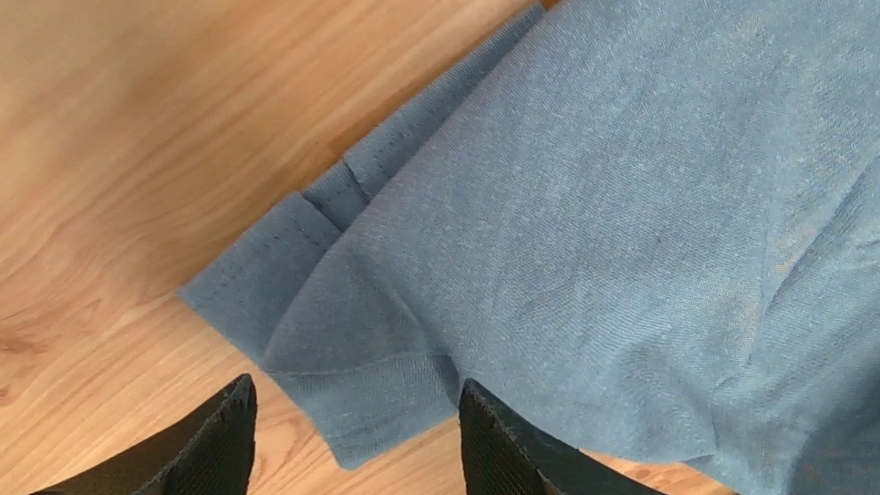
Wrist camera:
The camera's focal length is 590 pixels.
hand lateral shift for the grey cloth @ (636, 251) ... Right: 8 centimeters.
